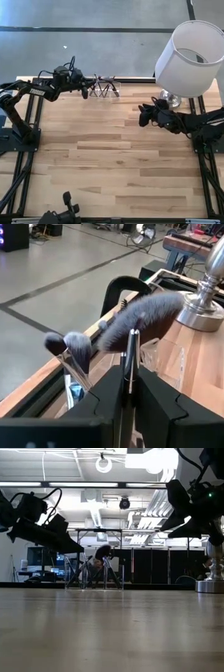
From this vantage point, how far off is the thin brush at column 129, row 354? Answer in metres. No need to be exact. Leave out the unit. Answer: 0.10
